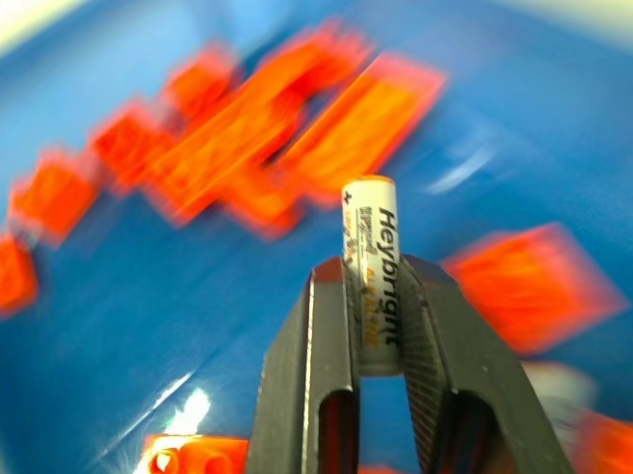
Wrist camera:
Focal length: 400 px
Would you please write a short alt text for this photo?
A gripper holds a small white battery above a blue surface scattered with blurred orange objects.
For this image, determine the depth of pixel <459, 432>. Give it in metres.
0.061
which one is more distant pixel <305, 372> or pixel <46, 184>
pixel <46, 184>
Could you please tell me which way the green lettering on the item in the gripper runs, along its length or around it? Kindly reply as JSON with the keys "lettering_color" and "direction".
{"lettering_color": "black for the large brand name, not green", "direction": "along its length"}
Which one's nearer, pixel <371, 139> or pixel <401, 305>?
pixel <401, 305>
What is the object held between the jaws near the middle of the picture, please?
It is a small cylindrical battery.
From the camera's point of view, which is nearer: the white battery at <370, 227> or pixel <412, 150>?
white battery at <370, 227>
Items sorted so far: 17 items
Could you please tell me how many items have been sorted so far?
17 items
